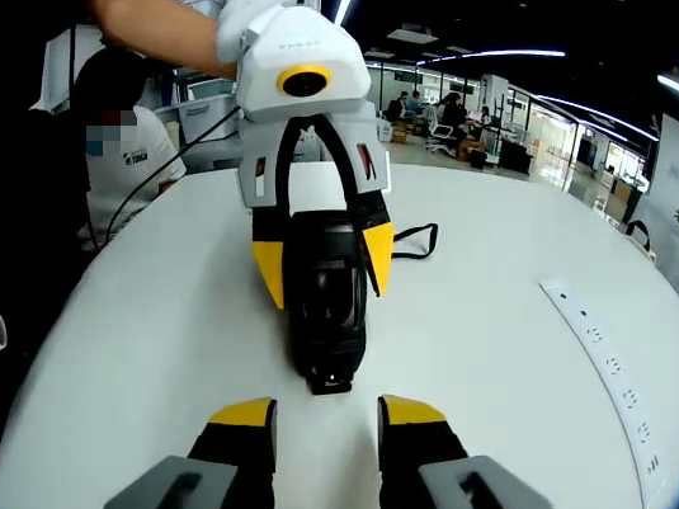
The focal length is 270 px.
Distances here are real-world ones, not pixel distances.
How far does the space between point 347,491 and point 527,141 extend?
597.4 centimetres

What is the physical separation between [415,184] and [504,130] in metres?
5.167

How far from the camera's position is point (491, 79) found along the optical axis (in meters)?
4.142

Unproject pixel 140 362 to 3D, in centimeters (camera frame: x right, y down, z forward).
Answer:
(-15.1, 8.0, 15.0)

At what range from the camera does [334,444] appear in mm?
120

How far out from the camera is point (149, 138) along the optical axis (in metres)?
0.643

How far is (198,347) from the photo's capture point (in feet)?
0.558

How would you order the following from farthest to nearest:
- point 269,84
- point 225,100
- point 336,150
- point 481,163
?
point 481,163
point 225,100
point 336,150
point 269,84

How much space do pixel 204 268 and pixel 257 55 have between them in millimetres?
213

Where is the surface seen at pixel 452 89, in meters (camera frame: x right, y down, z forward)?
(2.546, -3.731, 4.808)

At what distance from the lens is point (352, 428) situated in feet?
0.424

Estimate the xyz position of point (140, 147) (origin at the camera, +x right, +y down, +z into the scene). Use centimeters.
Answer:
(-61.6, -34.7, 62.0)

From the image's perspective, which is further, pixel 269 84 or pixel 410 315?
pixel 410 315

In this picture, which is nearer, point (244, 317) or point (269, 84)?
point (269, 84)

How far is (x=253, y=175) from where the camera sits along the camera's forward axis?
0.543 ft

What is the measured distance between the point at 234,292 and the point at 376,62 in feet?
21.390

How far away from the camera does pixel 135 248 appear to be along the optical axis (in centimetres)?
28.4

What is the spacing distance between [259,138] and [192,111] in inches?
50.54

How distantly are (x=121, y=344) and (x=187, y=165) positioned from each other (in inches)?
44.97

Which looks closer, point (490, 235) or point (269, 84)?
point (269, 84)

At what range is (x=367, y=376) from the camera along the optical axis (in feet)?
0.524

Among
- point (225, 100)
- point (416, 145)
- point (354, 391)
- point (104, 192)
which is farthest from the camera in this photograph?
point (416, 145)

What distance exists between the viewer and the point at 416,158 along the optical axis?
12.303ft
